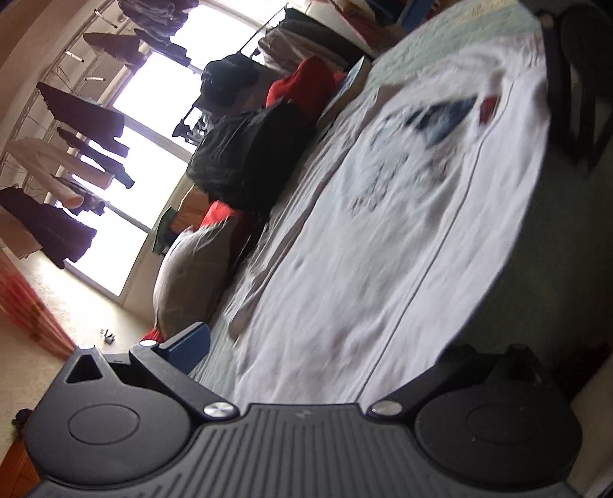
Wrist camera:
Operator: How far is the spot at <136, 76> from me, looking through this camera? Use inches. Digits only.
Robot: 80
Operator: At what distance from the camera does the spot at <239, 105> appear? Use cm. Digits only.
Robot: 175
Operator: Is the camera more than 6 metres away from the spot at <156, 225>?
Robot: No
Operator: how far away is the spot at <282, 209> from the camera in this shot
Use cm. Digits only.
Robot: 62
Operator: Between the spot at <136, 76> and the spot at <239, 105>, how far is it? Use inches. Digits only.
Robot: 57
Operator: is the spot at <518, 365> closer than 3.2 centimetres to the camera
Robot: No
